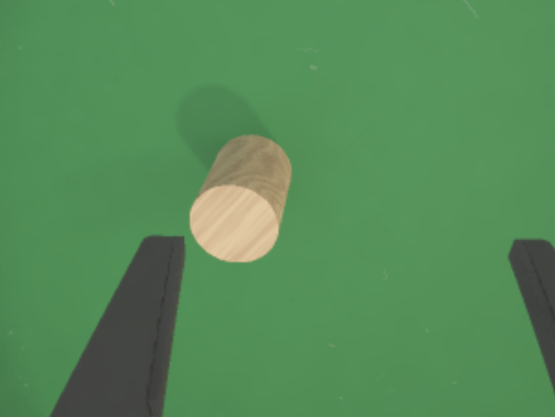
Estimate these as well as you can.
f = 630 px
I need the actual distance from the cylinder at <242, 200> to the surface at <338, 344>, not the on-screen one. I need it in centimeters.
12.7 centimeters

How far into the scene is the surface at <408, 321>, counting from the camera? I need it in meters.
0.313 meters

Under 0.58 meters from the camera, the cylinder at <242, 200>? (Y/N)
Y

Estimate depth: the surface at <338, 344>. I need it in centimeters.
32.6 centimeters

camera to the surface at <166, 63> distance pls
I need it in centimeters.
26.0 centimeters

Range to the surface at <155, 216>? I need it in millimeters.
300 millimeters

